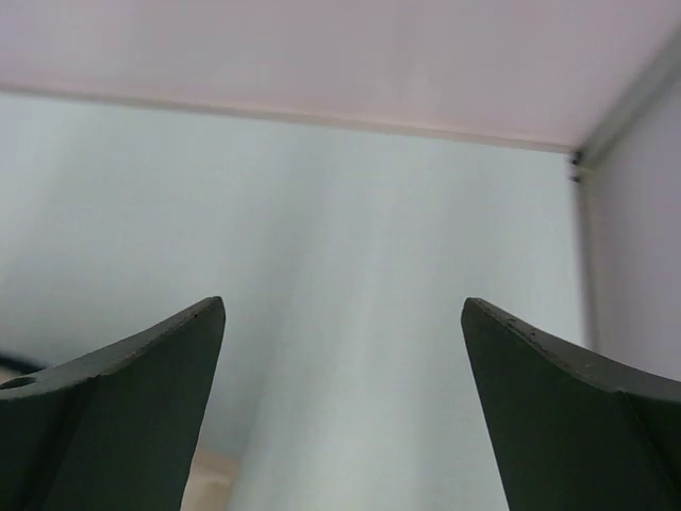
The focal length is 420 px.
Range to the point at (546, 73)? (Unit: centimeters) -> 50.1
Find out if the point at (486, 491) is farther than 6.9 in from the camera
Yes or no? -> yes
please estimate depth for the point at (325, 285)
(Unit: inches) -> 20.2
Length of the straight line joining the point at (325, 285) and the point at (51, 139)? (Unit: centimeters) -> 46.7
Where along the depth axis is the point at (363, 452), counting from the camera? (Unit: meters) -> 0.441
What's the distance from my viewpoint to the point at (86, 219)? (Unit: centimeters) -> 55.3
